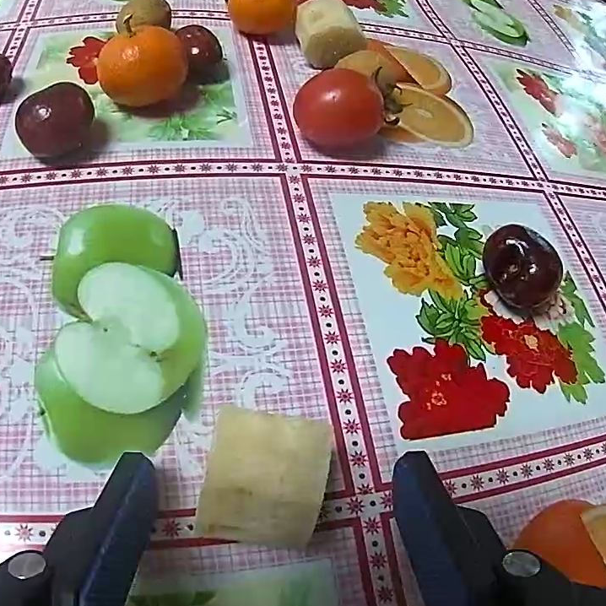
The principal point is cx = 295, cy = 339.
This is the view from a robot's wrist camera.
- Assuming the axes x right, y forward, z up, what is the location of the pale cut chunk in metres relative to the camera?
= [-0.002, 0.103, -0.031]
